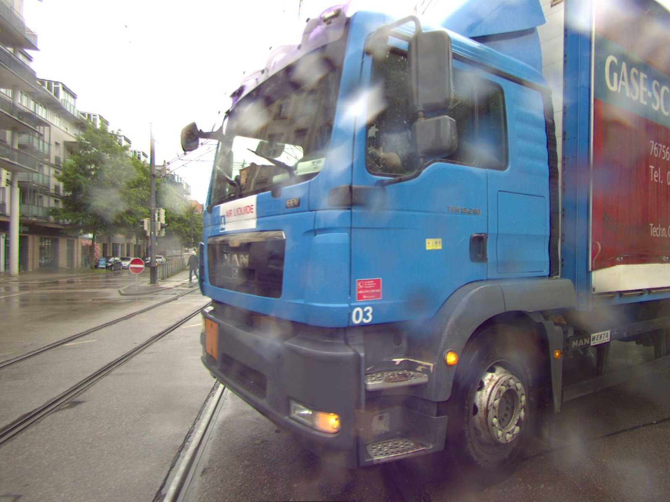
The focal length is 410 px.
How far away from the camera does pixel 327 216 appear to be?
7.47 feet

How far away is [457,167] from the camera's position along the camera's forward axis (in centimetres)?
270

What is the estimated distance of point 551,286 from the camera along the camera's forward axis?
3309 mm

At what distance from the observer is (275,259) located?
2.39 metres

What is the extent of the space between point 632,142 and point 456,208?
7.42 feet

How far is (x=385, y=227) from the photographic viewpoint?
7.60ft

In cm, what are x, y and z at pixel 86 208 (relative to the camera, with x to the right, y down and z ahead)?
(-2219, -362, 3566)

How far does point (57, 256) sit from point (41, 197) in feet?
19.9

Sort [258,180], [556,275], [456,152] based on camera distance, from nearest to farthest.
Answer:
[456,152]
[258,180]
[556,275]

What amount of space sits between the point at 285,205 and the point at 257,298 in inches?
29.8

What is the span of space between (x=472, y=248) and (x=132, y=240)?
69.1m

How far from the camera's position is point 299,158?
7.41 ft

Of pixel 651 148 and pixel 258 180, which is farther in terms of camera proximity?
pixel 651 148

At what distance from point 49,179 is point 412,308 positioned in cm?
4602

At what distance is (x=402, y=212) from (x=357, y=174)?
1.18 feet

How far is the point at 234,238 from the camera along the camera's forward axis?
3.03 meters

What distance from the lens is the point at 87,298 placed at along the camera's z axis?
14.7 meters

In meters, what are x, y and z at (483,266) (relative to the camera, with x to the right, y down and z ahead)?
(0.98, 0.10, 2.79)

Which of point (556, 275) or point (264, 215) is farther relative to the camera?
point (556, 275)

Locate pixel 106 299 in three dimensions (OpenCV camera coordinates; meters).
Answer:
(-8.70, 1.78, 15.20)

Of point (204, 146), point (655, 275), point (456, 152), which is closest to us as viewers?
point (456, 152)

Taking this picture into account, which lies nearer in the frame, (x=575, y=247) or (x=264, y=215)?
(x=264, y=215)

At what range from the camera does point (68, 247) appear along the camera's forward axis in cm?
4299
